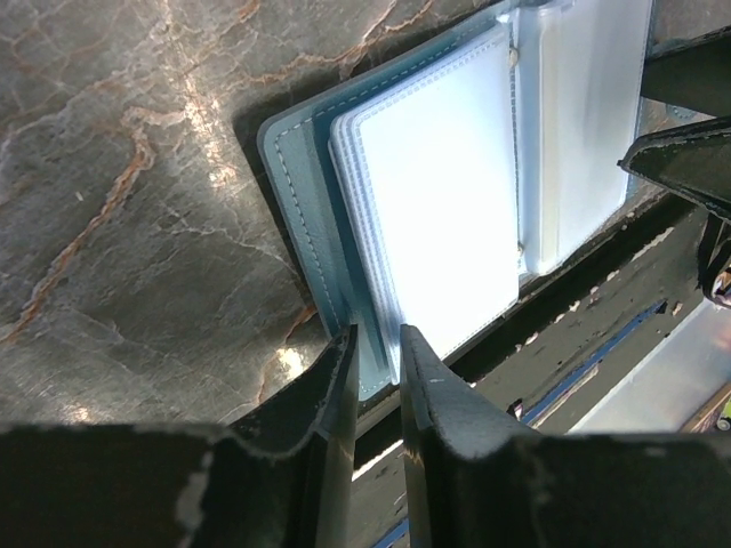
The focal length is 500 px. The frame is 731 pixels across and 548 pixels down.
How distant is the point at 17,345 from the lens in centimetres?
9.9

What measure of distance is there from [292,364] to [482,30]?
107mm

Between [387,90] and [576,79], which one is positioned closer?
[387,90]

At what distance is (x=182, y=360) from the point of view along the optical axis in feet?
0.405

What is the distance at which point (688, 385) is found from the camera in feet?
1.599

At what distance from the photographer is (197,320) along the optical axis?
121mm

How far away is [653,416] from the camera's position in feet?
1.479

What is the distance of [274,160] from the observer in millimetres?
112

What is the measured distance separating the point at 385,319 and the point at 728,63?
5.79 inches

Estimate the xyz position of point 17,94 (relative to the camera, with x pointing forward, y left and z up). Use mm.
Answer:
(83, 57, 29)

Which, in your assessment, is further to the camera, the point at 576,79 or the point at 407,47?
the point at 576,79

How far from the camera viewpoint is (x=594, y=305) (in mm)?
261

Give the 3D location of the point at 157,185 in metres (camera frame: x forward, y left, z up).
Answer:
(0.102, 0.042, 0.018)

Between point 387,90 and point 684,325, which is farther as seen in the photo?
point 684,325

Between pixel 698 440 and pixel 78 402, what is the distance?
0.119 m

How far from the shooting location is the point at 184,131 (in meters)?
0.100

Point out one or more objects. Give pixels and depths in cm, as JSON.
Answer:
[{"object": "card holder", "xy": [441, 194], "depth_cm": 13.7}]

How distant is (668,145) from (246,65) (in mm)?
125
